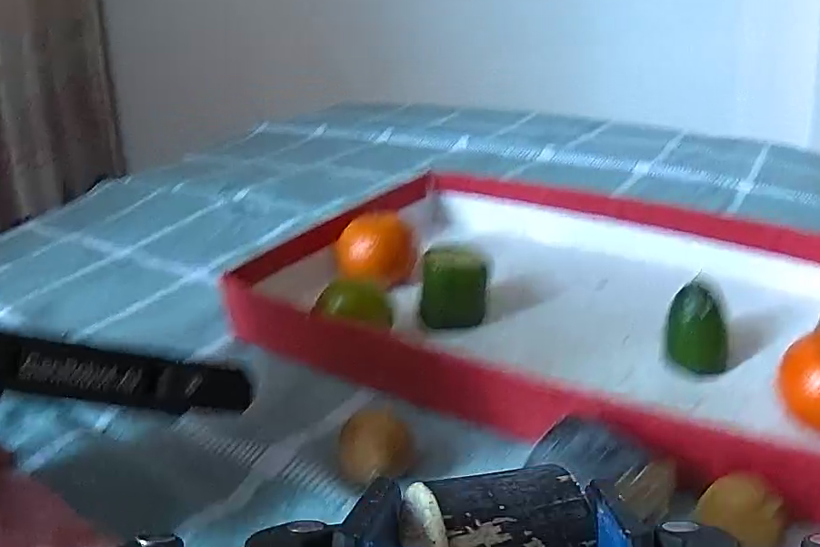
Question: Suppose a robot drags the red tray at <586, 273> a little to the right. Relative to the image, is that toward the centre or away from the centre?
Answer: away from the centre

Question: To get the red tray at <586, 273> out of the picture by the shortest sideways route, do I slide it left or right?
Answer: right

